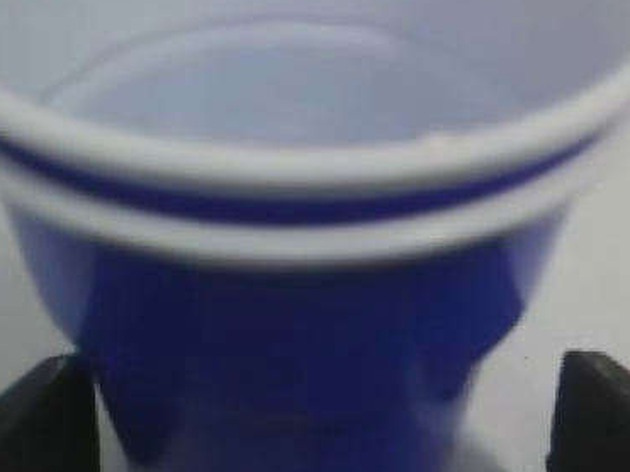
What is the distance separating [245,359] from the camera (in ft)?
0.249

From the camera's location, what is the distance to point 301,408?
0.082 meters

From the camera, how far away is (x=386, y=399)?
0.086 m

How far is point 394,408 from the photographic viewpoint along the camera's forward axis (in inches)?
3.53

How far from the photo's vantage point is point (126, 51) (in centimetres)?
11.1

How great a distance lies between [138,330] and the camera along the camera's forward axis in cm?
7.7

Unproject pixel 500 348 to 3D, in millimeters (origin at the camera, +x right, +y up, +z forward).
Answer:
(34, -21, 155)

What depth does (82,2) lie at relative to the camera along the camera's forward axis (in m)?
0.104

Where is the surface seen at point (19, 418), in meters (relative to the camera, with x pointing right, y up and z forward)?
(-0.032, -0.020, 0.092)

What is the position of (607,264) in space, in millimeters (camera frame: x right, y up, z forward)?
(60, -6, 172)

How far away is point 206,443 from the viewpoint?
0.090m

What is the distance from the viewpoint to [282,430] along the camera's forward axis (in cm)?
8.5
